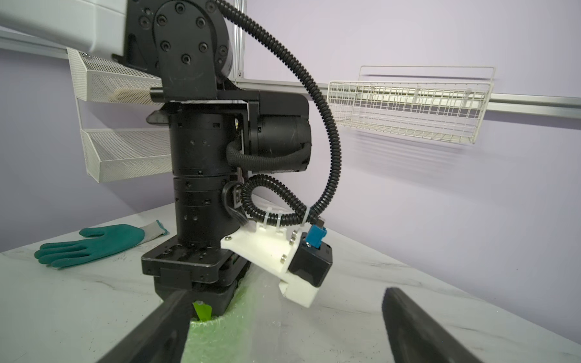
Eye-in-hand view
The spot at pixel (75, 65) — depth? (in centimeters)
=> 44.6 centimeters from the camera.
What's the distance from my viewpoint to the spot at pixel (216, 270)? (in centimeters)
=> It's 17.9 centimeters away.
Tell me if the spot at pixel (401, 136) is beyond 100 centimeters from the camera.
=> No.
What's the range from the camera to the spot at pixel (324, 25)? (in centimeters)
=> 62.5 centimeters, roughly.
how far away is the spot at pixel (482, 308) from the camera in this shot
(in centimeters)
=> The camera is 47.4 centimeters from the spot at pixel (482, 308).
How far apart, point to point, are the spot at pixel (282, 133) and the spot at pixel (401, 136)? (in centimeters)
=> I get 47.1 centimeters.
